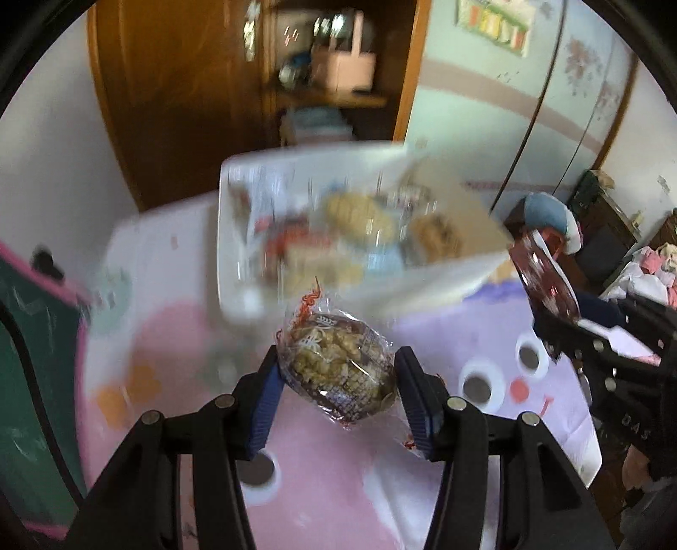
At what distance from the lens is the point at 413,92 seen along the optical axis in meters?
0.661

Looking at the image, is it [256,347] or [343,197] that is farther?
[343,197]

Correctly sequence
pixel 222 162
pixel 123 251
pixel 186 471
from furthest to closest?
pixel 222 162 → pixel 123 251 → pixel 186 471

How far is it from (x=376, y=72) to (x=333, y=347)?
986 mm

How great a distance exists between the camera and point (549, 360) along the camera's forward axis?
26.2 centimetres

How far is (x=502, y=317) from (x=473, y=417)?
0.991 feet

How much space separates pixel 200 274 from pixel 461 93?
990 millimetres

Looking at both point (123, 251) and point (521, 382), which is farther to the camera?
point (123, 251)

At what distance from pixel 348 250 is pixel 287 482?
0.250 meters

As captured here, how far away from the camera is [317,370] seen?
0.292 feet

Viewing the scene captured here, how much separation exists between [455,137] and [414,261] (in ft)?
2.853

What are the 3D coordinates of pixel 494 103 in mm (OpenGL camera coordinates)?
(634, 706, -751)

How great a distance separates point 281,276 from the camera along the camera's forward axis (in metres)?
0.248

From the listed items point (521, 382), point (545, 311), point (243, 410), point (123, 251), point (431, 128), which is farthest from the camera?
point (431, 128)

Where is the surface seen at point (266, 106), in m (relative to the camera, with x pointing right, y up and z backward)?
(-0.363, 0.868, -1.098)

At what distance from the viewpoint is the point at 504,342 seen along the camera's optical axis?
278 millimetres

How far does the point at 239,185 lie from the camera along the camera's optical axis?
330mm

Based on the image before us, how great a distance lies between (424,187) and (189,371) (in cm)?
42.1

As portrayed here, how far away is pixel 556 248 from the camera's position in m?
1.233

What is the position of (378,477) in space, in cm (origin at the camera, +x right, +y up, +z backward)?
(3.8, -18.6, -18.7)

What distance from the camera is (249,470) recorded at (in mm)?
182

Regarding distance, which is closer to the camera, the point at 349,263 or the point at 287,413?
the point at 287,413

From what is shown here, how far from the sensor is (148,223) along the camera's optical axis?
365 mm
